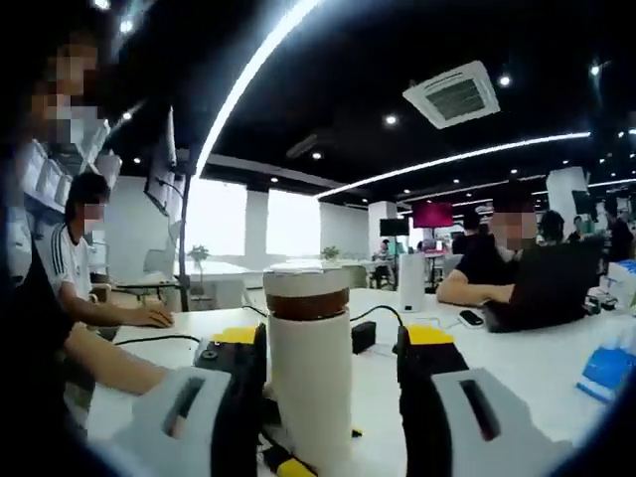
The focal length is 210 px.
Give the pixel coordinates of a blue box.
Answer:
(606, 368)

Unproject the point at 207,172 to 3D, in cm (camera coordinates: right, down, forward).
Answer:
(-287.6, -138.8, 417.9)

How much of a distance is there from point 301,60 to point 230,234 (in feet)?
12.933

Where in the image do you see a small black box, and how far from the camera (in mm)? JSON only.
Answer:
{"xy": [364, 336], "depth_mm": 418}

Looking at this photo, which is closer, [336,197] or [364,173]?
[364,173]

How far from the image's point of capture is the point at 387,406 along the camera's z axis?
0.216 meters

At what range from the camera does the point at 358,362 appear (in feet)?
1.195

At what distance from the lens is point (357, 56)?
1646 mm

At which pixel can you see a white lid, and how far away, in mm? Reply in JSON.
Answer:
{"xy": [307, 281], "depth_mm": 119}

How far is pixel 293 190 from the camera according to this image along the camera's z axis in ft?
19.371

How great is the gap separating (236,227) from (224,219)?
35.5 centimetres

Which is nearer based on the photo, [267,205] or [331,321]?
[331,321]

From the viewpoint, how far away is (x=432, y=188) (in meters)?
5.476

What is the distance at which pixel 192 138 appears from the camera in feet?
9.291

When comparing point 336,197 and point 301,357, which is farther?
point 336,197

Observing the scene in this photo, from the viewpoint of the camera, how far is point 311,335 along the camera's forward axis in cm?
11.7

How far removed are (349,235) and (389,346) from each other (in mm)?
6114

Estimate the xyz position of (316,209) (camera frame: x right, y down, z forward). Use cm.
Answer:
(-40.2, -67.8, 633.2)

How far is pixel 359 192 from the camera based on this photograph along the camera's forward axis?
20.338 feet

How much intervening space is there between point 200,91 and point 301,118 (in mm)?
1602
